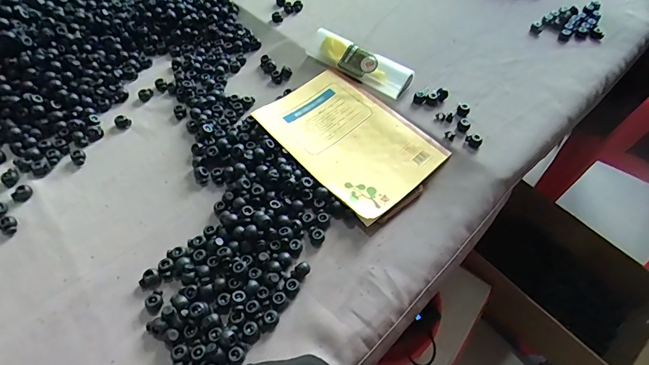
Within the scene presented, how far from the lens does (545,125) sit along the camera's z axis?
0.509 m

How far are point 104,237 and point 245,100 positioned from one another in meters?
0.241

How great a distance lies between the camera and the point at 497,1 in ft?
2.289

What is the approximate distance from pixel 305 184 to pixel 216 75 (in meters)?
0.236

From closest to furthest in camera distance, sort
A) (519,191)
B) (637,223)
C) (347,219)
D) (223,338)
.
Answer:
(223,338)
(347,219)
(519,191)
(637,223)

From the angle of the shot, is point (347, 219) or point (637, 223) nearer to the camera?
point (347, 219)

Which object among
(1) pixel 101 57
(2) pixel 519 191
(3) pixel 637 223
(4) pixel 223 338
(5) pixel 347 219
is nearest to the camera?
(4) pixel 223 338

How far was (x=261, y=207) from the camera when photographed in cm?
42.5

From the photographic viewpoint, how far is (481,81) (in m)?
0.563

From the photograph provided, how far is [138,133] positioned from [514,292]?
2.293 ft

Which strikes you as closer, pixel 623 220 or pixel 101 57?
pixel 101 57

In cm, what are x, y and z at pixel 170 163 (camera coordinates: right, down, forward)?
(-18.5, -2.3, 48.2)

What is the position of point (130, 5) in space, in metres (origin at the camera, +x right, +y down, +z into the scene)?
(-0.297, -0.270, 0.613)

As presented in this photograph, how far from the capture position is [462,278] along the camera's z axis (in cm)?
79.6

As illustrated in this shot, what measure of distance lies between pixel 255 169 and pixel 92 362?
238 mm

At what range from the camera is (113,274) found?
0.394 m

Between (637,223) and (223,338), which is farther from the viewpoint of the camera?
(637,223)

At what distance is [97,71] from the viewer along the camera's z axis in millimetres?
544

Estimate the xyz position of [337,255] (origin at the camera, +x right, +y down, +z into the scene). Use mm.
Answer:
(13, 76, 414)

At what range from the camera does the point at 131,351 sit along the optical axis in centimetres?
35.2

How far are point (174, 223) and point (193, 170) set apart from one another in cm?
7.1

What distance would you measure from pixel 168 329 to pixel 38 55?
409 millimetres

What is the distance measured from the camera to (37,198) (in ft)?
1.449
